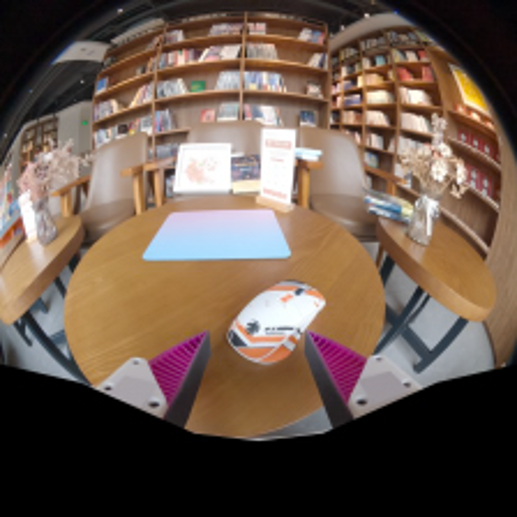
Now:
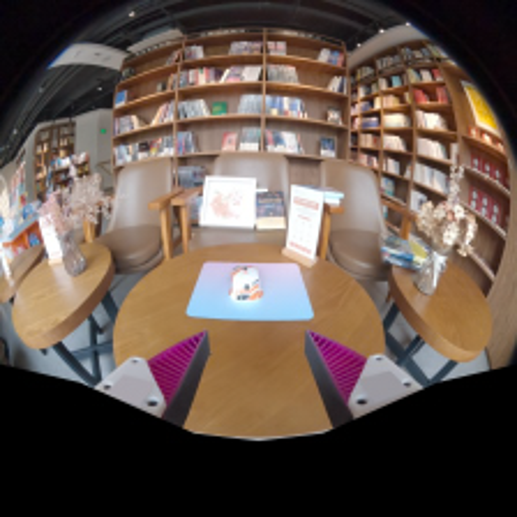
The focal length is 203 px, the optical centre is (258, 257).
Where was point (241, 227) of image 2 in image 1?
[216, 191]
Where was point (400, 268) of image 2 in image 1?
[388, 220]
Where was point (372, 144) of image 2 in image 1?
[355, 120]
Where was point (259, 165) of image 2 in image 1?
[235, 131]
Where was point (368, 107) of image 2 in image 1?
[350, 85]
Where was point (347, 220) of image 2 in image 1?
[328, 184]
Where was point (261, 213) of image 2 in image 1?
[237, 176]
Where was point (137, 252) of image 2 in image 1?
[109, 222]
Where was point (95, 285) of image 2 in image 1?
[62, 246]
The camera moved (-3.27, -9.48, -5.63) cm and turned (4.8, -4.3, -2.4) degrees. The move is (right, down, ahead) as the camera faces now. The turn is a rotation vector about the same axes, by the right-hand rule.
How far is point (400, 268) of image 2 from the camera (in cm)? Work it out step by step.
Match in image 1: (388, 220)
Lens distortion: too large to triangulate
Depth by eye ≈ 56.5 cm
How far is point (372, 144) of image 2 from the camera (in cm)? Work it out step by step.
Match in image 1: (355, 120)
Lens distortion: too large to triangulate
Depth by eye ≈ 263.5 cm
